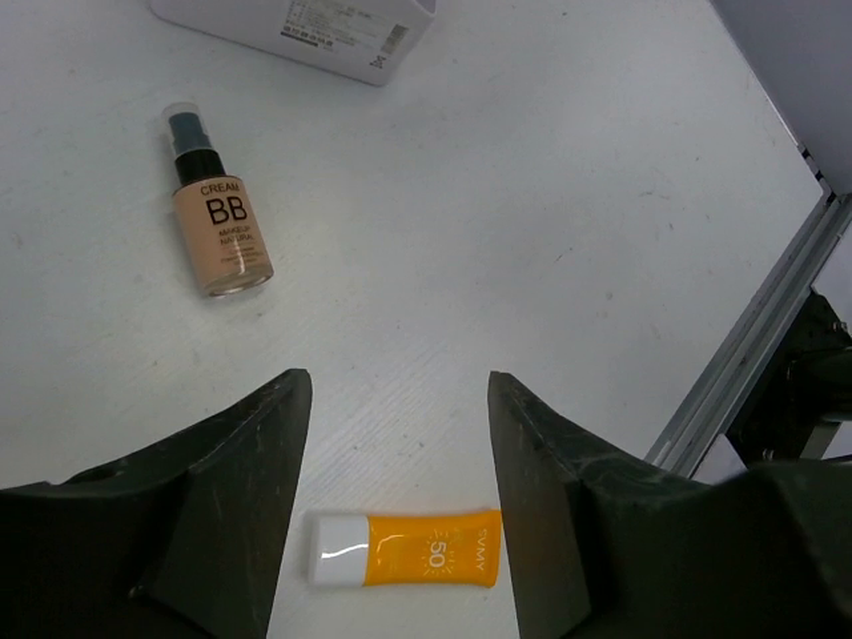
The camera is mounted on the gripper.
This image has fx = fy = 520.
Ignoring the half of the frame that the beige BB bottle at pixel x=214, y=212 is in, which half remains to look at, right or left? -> right
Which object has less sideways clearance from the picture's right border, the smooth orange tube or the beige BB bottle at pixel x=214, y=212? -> the smooth orange tube
